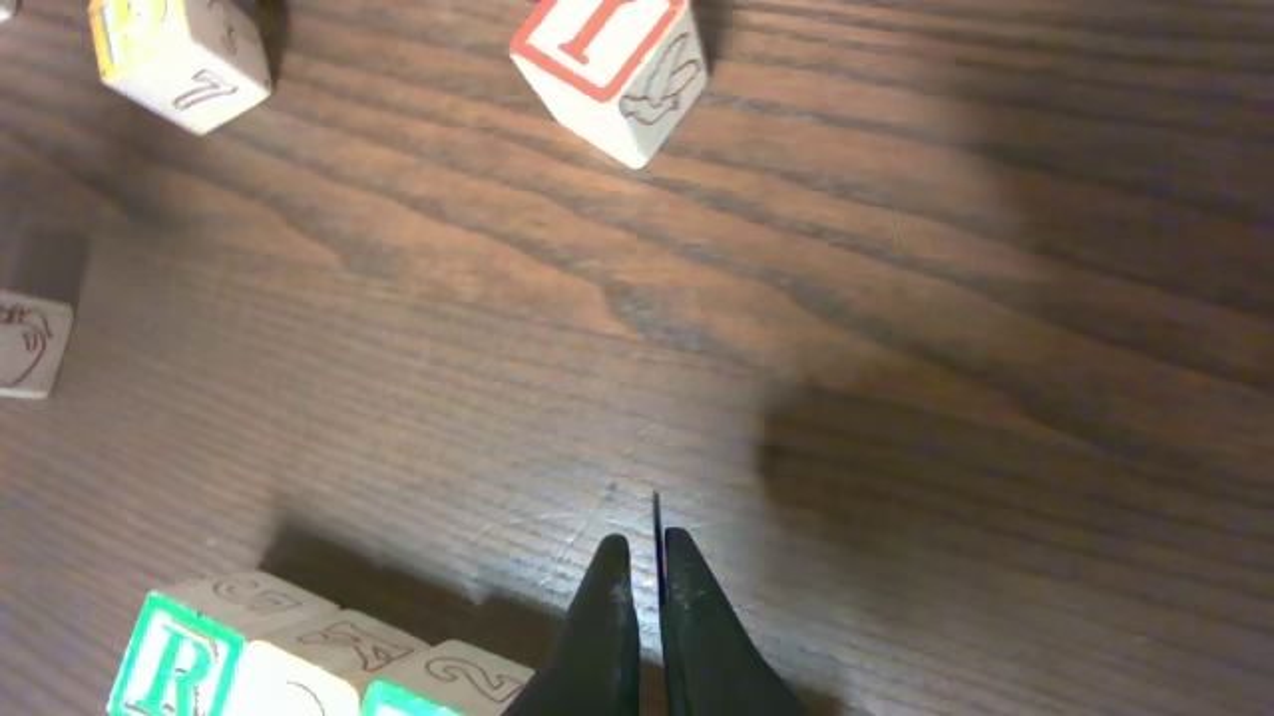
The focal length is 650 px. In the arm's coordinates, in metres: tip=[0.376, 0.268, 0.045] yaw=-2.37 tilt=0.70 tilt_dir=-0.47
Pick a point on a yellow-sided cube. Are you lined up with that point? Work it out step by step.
Yellow-sided cube: pixel (184, 62)
Spot straight below the gripper: (692, 562)
Offset right in the picture ≈ -0.135 m
Offset up in the picture ≈ 0.130 m
Picture right, in the arm's axes = (cos(yaw), sin(yaw)) = (cos(-2.37), sin(-2.37)) = (-0.717, -0.697)
Picture up, in the arm's axes = (-sin(yaw), cos(yaw)) = (0.697, -0.717)
Move = offset right × picture right + offset up × picture up = -0.135 × (-0.717, -0.697) + 0.130 × (0.697, -0.717) = (0.187, 0.001) m
Target = tip + move = (0.376, 0.268) + (0.187, 0.001) = (0.563, 0.269) m
Length of the move = √(0.187² + 0.001²) = 0.187 m
Lined up (within 0.02 m)? 0.187 ≥ 0.02, so no
